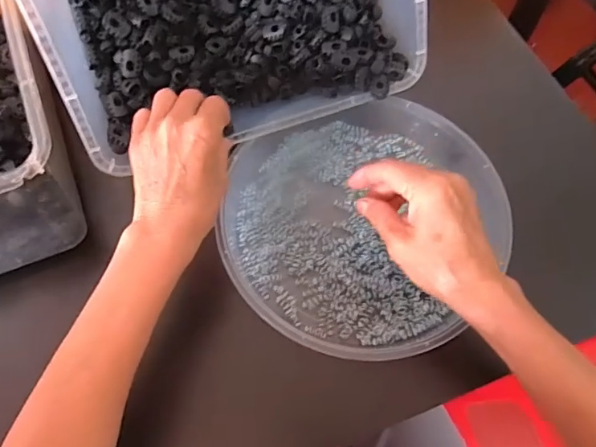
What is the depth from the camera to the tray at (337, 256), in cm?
40.5
